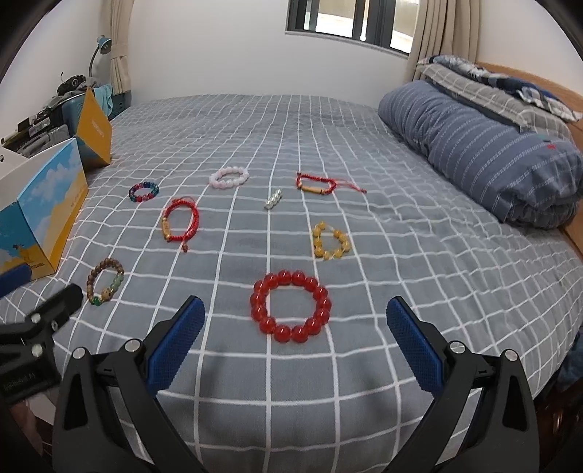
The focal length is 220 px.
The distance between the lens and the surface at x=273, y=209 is 29.8 cm.
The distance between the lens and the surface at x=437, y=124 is 52.0 cm.
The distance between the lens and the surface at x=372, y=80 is 97.3 cm.
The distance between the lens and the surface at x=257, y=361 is 14.5 cm.
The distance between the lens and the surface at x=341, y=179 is 39.8 cm.
